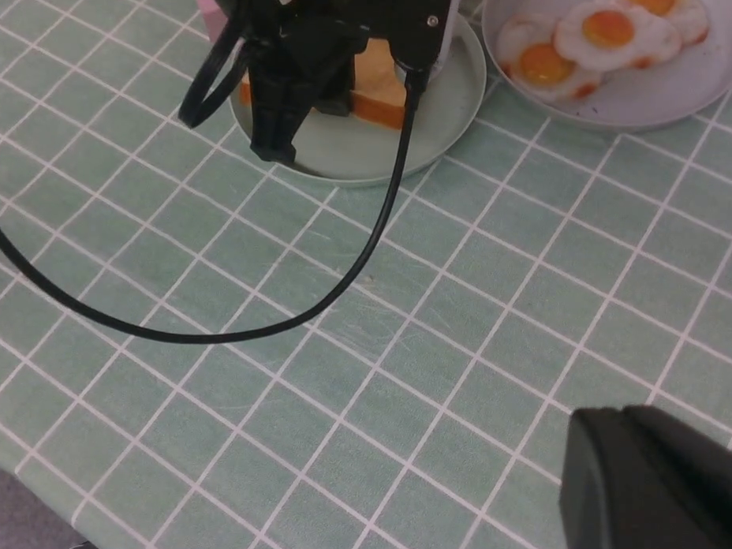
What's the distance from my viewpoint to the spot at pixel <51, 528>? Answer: about 1142 millimetres
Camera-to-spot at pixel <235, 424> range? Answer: about 430 millimetres
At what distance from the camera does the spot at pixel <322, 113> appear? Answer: about 528 millimetres
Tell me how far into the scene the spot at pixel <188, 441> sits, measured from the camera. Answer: about 426 millimetres
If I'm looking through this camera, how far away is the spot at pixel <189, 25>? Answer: about 580 millimetres
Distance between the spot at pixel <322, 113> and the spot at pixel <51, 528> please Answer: about 945 millimetres
